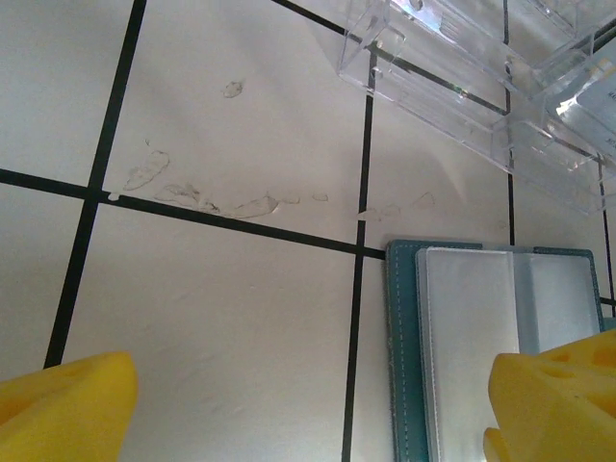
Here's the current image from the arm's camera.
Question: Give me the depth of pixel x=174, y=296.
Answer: 12.2cm

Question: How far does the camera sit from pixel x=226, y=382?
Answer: 12.5cm

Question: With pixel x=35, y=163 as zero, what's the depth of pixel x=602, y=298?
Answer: 12.8cm

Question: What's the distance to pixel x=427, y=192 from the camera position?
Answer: 18.3cm

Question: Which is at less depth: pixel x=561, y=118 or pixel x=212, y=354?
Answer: pixel x=212, y=354

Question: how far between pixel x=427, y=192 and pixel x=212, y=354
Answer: 12.2cm

